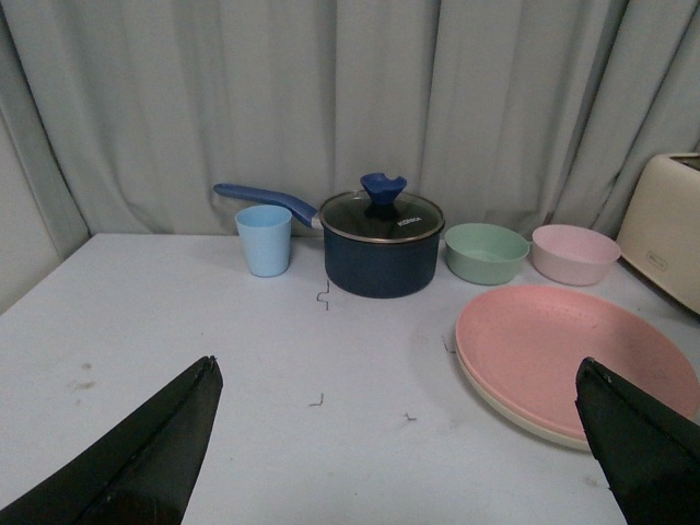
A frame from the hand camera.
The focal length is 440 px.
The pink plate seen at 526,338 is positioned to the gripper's right.
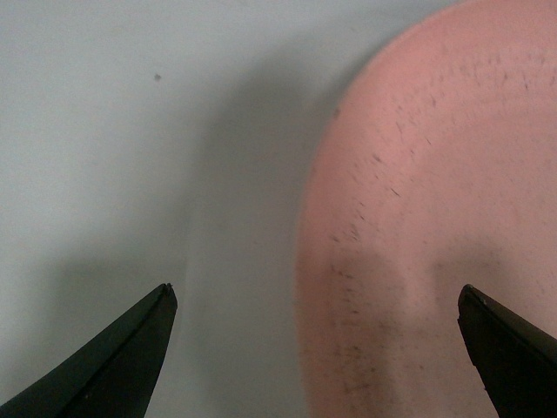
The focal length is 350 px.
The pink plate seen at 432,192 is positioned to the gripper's right.
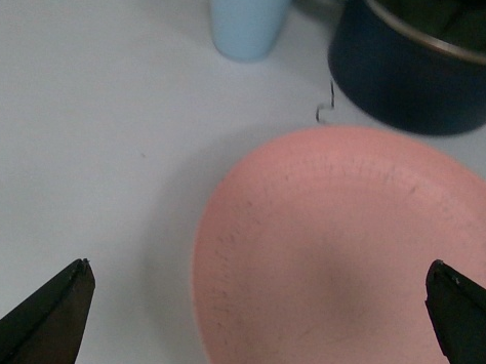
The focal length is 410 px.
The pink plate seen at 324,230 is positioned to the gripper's right.
